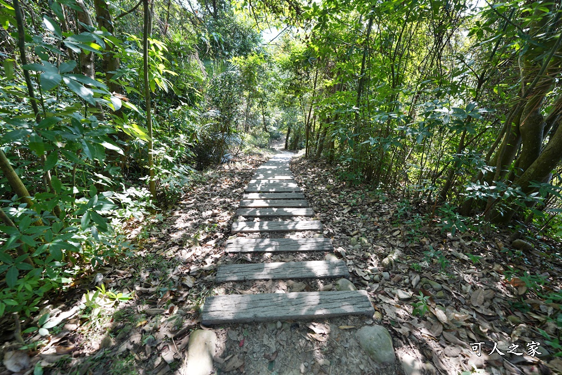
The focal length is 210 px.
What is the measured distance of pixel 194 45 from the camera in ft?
18.5

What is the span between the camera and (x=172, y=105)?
4.61 metres

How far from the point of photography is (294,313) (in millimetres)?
1660

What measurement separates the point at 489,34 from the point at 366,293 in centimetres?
455

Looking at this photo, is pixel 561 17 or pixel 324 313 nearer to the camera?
pixel 324 313

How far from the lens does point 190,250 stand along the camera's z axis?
2.48m

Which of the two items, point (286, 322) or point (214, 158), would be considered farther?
point (214, 158)

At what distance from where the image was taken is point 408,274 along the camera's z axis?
2.14 meters

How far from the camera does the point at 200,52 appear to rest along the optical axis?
7.61 m

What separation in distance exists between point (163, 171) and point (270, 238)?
6.26 feet

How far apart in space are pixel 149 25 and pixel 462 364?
4.82m

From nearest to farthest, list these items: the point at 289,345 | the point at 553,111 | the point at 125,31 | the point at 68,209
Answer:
the point at 289,345 → the point at 68,209 → the point at 553,111 → the point at 125,31

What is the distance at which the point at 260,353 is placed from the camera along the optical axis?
1.47 m

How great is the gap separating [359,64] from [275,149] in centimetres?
1490

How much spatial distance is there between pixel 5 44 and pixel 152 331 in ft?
15.8

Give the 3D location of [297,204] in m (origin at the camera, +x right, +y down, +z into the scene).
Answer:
(0.28, 0.31, 3.75)

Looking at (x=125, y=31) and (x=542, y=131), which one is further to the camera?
(x=125, y=31)

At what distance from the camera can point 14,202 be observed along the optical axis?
1.55 meters

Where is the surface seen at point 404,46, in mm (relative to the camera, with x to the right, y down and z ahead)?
(2151, -2460, 3689)

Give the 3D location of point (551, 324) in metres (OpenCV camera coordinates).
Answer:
(2.02, 1.02, 1.58)

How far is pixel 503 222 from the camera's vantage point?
2729 mm

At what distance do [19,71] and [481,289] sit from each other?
4634 millimetres

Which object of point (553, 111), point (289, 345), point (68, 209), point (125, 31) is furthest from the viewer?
point (125, 31)
